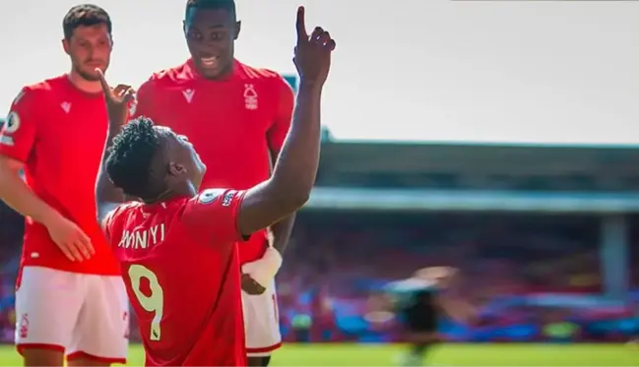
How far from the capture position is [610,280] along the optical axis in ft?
151

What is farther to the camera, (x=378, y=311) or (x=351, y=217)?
(x=351, y=217)

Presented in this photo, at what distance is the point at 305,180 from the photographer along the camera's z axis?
185 inches

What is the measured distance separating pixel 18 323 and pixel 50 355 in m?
0.20

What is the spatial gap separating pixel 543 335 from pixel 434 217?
6.39 m

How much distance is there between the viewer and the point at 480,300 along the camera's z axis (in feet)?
145

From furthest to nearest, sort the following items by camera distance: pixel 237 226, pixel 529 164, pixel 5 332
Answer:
pixel 529 164 → pixel 5 332 → pixel 237 226

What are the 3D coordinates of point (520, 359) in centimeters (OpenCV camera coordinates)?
(274, 241, 2827)

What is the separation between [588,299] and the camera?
147 ft

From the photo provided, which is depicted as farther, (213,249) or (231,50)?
(231,50)

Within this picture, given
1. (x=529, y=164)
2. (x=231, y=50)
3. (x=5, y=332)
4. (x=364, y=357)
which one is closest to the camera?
(x=231, y=50)

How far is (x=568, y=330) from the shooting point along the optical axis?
4294cm

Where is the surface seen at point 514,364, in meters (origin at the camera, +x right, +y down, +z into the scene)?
(2.46, 2.28, 26.08)

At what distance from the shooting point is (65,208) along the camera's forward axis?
801cm

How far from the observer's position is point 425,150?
4247 centimetres

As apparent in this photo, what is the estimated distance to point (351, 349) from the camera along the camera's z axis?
109 feet

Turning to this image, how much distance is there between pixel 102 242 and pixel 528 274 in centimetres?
3883

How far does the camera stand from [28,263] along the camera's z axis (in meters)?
7.94

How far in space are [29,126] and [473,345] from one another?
29.6m

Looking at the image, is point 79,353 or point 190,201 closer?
point 190,201

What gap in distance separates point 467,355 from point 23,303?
73.3 ft

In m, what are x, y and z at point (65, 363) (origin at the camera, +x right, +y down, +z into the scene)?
(-1.03, 0.73, 8.36)

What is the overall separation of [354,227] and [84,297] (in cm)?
3988
